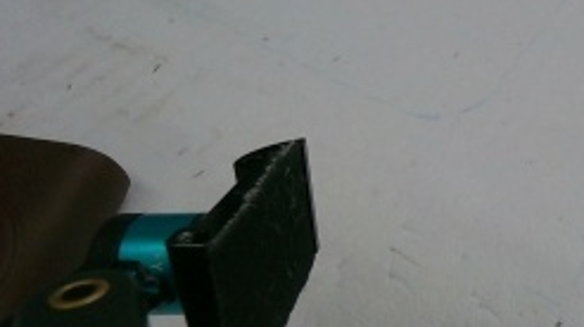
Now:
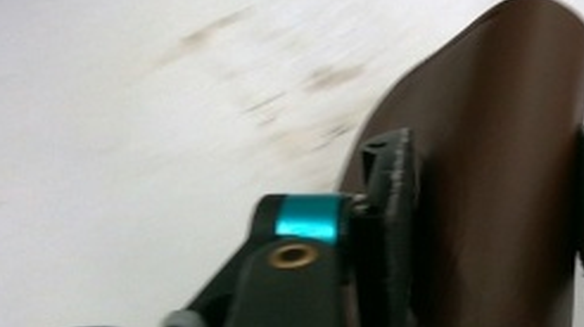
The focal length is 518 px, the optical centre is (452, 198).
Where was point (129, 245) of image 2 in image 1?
out of view
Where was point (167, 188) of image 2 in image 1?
out of view
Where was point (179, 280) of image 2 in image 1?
out of view
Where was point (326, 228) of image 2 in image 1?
on the gripper
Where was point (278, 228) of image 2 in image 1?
on the gripper
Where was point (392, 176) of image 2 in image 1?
on the gripper
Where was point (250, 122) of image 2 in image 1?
out of view
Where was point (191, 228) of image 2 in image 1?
out of view
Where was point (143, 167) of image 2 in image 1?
out of view
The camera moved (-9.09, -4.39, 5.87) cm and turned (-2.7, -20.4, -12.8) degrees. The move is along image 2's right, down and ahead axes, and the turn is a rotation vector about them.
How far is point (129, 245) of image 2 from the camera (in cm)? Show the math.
Same point in image 1: out of view, so can't triangulate
Depth: about 17.4 cm
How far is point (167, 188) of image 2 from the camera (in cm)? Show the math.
Same point in image 1: out of view, so can't triangulate
Depth: about 18.6 cm
